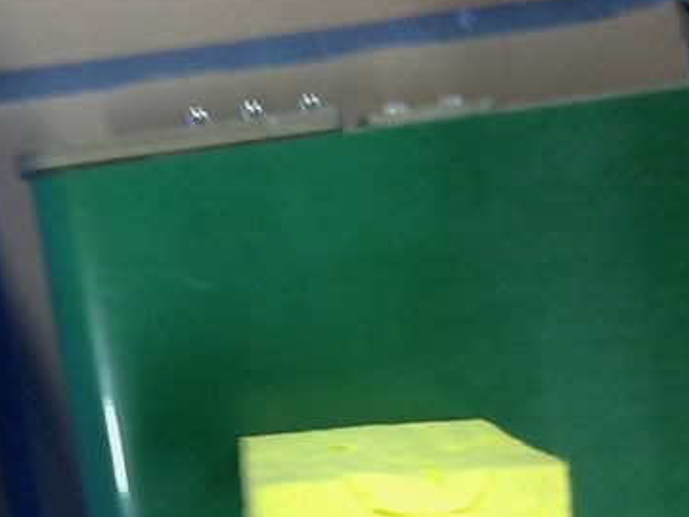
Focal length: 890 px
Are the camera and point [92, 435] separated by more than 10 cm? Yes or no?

Yes

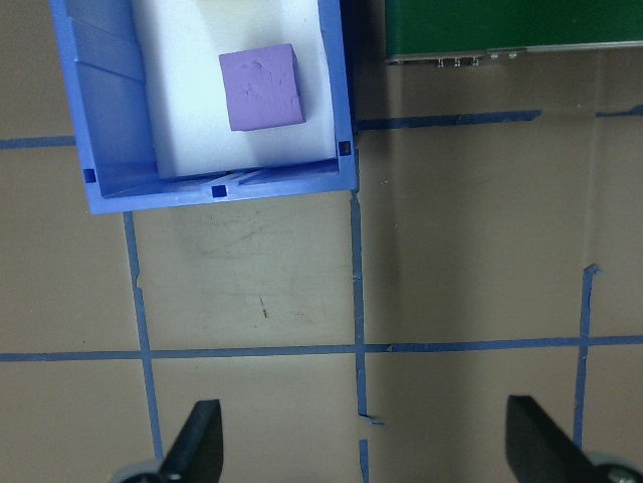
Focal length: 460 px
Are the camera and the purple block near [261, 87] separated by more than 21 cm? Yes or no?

Yes

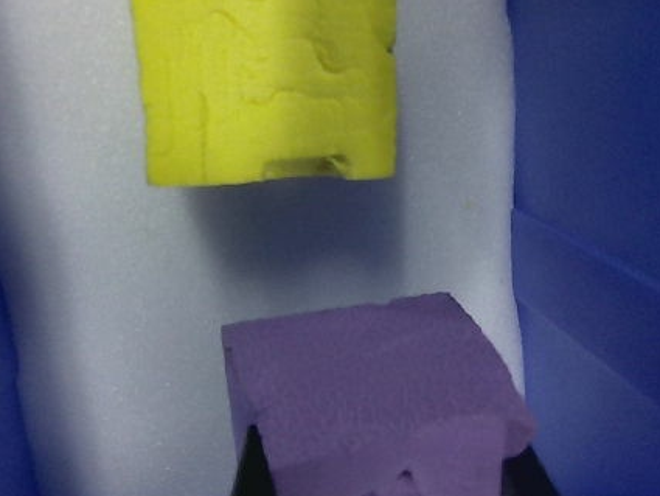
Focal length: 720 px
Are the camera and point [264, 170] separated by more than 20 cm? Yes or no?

No

